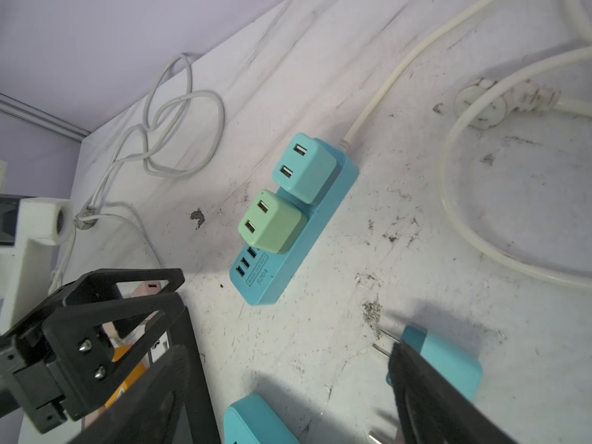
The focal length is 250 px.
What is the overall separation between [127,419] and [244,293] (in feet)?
0.591

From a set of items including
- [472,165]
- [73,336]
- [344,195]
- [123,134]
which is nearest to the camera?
[73,336]

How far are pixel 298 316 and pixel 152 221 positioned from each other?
302 millimetres

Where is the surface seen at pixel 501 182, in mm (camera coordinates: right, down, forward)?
(147, -27, 185)

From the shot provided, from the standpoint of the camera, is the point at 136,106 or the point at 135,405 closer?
the point at 135,405

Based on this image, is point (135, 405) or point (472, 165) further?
point (472, 165)

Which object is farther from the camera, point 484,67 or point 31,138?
point 31,138

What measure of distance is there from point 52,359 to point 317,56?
347 millimetres

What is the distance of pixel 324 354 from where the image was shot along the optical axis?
0.226m

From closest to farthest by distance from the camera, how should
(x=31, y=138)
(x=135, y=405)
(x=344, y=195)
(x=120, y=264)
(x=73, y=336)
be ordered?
(x=135, y=405), (x=73, y=336), (x=344, y=195), (x=120, y=264), (x=31, y=138)

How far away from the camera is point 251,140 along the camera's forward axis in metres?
0.322

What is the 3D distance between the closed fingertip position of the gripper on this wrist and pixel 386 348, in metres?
0.139

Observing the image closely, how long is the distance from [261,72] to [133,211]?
1.057 feet

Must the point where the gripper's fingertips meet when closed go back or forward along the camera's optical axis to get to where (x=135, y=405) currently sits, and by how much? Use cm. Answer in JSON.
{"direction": "back", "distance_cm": 2.7}

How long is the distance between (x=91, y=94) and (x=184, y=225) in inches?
18.42

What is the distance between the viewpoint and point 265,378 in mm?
251

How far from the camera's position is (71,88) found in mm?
544

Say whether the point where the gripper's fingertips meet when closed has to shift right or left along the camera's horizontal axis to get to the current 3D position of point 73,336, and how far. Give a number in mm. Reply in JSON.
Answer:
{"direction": "left", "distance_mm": 136}

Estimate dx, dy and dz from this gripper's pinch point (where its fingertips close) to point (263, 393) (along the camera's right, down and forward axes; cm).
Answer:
(-2.7, 10.9, 15.4)

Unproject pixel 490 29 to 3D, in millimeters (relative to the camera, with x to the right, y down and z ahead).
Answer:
(157, -146, 206)

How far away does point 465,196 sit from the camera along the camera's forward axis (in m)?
0.195

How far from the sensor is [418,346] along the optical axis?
0.556 ft

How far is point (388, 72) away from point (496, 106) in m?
0.105

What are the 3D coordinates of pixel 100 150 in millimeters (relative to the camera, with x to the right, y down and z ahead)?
(-475, -163, 580)

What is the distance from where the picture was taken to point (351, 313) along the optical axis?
0.726 feet

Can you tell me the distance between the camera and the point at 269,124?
311 mm

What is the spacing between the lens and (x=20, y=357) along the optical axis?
145 millimetres
